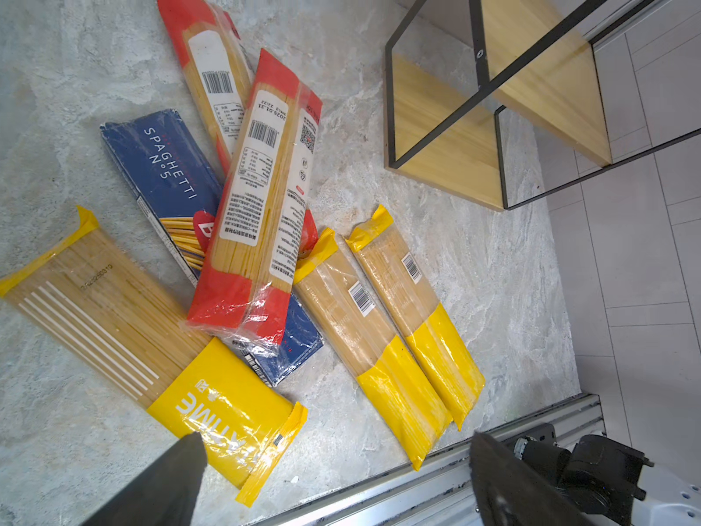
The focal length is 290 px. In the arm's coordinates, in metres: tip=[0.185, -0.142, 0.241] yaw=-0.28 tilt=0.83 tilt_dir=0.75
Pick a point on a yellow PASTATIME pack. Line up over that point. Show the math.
Yellow PASTATIME pack: pixel (186, 365)
Going straight down, the gripper lands at: (229, 378)
Offset right in the picture ≈ -0.037 m
Offset up in the picture ≈ 0.012 m
Picture right, in the arm's axes = (cos(yaw), sin(yaw)) = (cos(-0.28), sin(-0.28)) = (0.961, -0.276)
Picture up, in the arm's axes = (-sin(yaw), cos(yaw)) = (0.276, 0.961)
Move = offset right × picture right + offset up × picture up = -0.037 × (0.961, -0.276) + 0.012 × (0.276, 0.961) = (-0.032, 0.022) m
Target = tip + move = (0.185, -0.142) + (-0.032, 0.022) = (0.153, -0.120) m
Length of the move = √((-0.032)² + 0.022²) = 0.039 m
Lined up already (within 0.02 m)? 0.039 ≥ 0.02, so no
